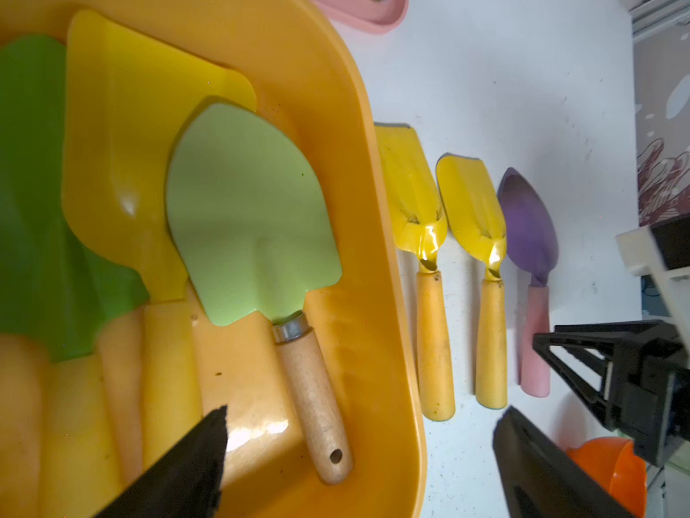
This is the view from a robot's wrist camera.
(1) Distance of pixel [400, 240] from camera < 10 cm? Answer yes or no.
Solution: No
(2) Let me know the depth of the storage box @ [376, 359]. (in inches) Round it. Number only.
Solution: 6
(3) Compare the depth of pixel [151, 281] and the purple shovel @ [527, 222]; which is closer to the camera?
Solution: pixel [151, 281]
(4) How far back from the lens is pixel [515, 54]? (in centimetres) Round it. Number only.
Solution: 30
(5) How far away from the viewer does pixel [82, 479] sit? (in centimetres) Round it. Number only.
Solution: 11
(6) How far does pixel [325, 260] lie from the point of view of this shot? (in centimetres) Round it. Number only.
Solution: 16
